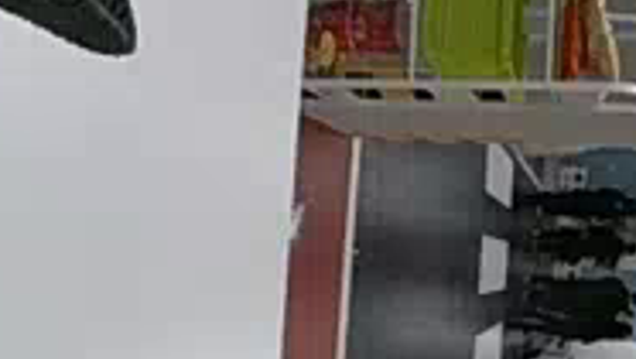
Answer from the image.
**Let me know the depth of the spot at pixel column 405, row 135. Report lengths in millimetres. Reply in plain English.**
Looking through the camera, the spot at pixel column 405, row 135 is about 2929 mm away.

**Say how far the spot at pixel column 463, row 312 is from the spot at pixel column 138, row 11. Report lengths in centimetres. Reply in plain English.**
The distance from the spot at pixel column 463, row 312 to the spot at pixel column 138, row 11 is 570 cm.

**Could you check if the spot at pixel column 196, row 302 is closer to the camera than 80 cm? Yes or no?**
yes

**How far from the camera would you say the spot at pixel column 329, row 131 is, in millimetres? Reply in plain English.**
The spot at pixel column 329, row 131 has a depth from the camera of 2969 mm.

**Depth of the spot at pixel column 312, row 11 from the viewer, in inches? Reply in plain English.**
The spot at pixel column 312, row 11 sits 66 in from the camera.

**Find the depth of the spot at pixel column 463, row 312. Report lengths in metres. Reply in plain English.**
Measured from the camera, the spot at pixel column 463, row 312 is 5.83 m away.

